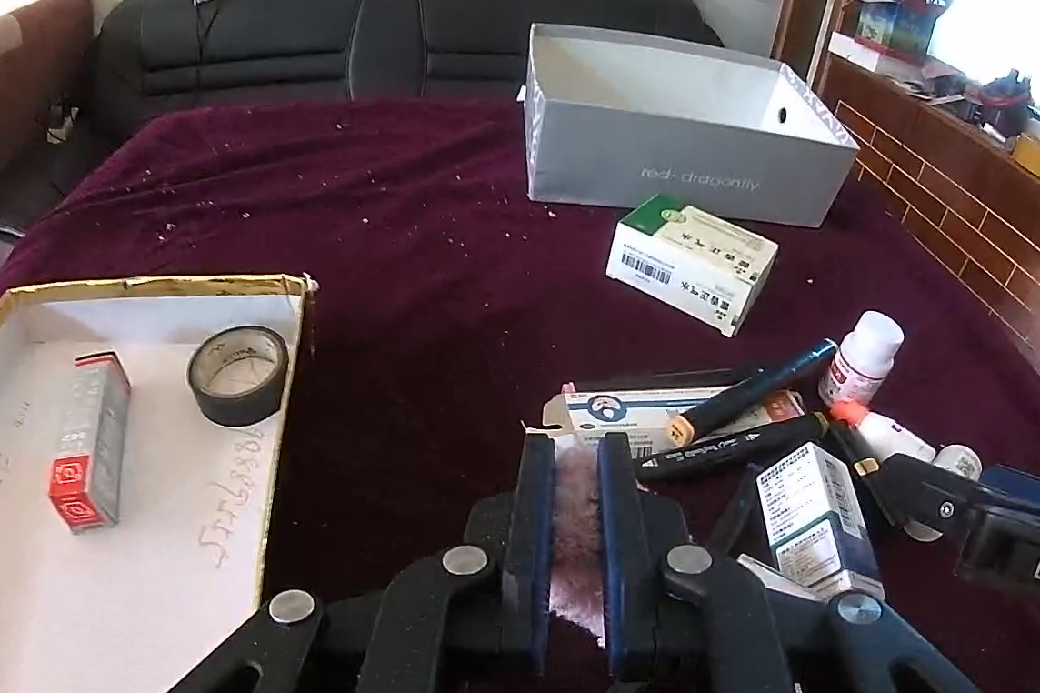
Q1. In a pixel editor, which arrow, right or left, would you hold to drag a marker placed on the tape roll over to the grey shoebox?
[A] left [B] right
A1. B

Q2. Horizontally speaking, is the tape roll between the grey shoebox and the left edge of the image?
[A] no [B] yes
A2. B

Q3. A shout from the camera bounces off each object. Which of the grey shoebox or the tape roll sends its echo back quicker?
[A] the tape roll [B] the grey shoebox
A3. A

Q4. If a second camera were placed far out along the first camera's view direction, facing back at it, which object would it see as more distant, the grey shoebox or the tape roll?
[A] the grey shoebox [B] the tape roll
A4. B

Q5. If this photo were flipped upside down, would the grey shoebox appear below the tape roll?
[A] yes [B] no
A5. A

